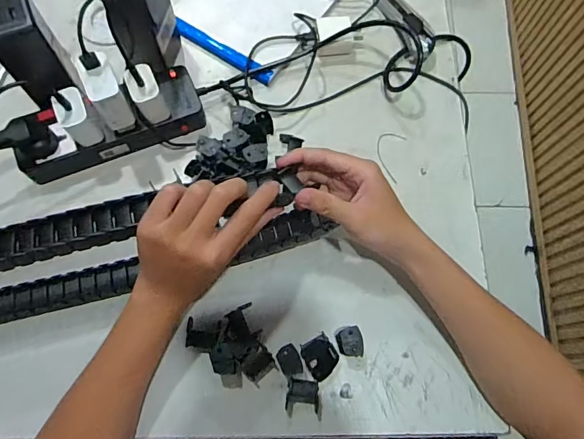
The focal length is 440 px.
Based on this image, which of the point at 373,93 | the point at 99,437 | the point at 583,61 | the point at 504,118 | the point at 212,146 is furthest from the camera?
the point at 504,118

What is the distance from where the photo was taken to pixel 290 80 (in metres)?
0.548

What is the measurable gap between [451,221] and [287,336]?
0.225m

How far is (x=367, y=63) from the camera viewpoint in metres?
0.558

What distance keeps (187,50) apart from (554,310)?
1.277 metres

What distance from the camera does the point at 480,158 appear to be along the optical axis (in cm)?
156.6

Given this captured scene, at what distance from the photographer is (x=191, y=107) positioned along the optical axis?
48.8 cm

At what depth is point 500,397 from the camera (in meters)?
0.413

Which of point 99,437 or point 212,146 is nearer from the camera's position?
point 99,437

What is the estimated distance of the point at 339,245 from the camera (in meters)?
0.479

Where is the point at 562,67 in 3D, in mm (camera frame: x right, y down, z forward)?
(858, -480, 1390)

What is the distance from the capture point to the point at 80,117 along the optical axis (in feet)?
1.423

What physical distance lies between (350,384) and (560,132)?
1293mm

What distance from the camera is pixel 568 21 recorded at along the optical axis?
1.382 m

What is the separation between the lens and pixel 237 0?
0.573m

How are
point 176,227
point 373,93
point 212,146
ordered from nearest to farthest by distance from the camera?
point 176,227
point 212,146
point 373,93

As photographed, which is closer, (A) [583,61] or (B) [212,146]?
(B) [212,146]

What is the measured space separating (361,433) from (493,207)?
49.02 inches

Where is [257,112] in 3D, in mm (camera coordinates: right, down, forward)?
(-40, -122, 502)

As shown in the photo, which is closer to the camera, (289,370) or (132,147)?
(289,370)

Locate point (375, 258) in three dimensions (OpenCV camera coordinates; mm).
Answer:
(91, 42, 473)

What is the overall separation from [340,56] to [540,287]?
3.764 feet

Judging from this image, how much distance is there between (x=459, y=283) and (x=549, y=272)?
1.123 meters
